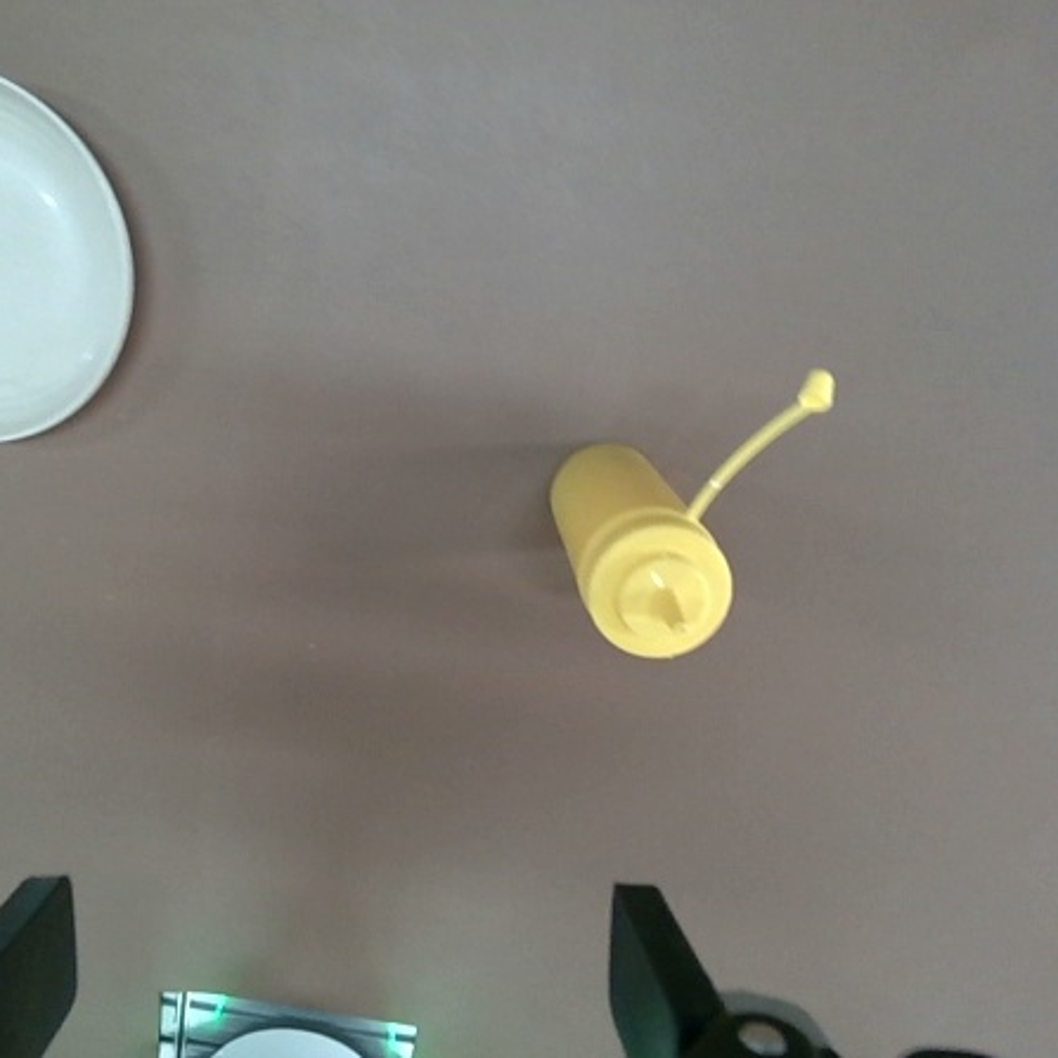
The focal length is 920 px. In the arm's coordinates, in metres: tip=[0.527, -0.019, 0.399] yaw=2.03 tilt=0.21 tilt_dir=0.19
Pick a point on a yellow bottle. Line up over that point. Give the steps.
Yellow bottle: pixel (649, 566)
Spot straight below the gripper: (422, 460)
Gap right in the picture ≈ 0.100 m
Gap up in the picture ≈ -0.012 m
Picture right, in the arm's axes = (cos(yaw), sin(yaw)) = (cos(2.03), sin(2.03)) = (-0.443, 0.896)
Picture up, in the arm's axes = (-sin(yaw), cos(yaw)) = (-0.896, -0.443)
Move = gap right * picture right + gap up * picture up = 0.100 * (-0.443, 0.896) + (-0.012) * (-0.896, -0.443) = (-0.034, 0.095) m
Goal = tip + move = (0.527, -0.019) + (-0.034, 0.095) = (0.493, 0.076) m
Length of the move = sqrt((-0.034)^2 + 0.095^2) = 0.101 m
Lined up already (within 0.02 m)? 0.101 >= 0.02, so no
